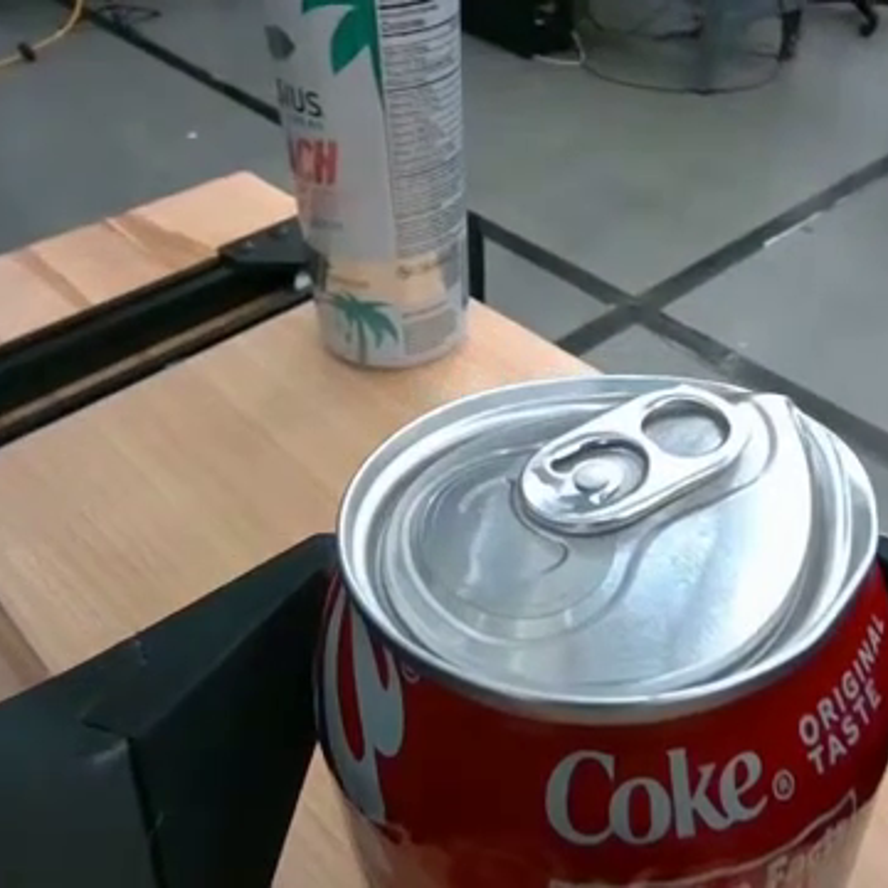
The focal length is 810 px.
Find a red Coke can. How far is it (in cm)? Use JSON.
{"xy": [603, 529], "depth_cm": 8.2}
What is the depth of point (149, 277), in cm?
41.3
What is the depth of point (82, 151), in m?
2.39
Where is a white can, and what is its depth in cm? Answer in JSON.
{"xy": [381, 173], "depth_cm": 24.1}
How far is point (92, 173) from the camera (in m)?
2.28
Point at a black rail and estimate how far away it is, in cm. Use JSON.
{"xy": [25, 371], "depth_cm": 33.5}
